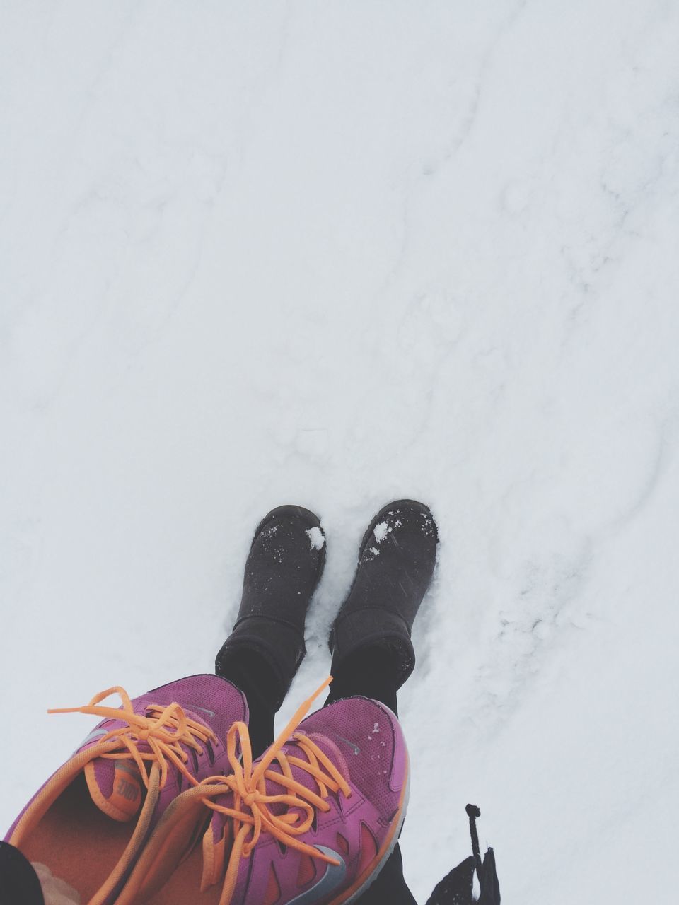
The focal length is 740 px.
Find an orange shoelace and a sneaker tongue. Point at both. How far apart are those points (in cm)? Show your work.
Orange shoelace: at (148, 732), depth ≈ 63.5 cm
Sneaker tongue: at (115, 787), depth ≈ 57.6 cm
Difference across the image ≈ 2.4 cm
Depth difference = 63.5 - 57.6 = 5.9 cm
Distance = sqrt(difference across the image^2 + depth difference^2) = sqrt(2.4^2 + 5.9^2) = 6.4 cm
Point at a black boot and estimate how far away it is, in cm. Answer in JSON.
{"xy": [274, 604], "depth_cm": 82.2}
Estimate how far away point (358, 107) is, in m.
0.846
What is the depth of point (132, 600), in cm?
86.5
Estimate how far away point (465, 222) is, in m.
0.826
